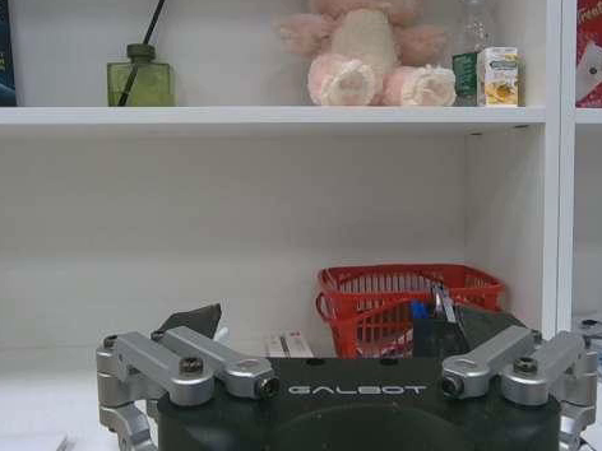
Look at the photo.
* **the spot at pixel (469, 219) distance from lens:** 809 mm
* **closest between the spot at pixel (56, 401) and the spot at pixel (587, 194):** the spot at pixel (56, 401)
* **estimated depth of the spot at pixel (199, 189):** 789 mm
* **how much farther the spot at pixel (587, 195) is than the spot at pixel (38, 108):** 305 mm
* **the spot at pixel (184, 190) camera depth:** 788 mm
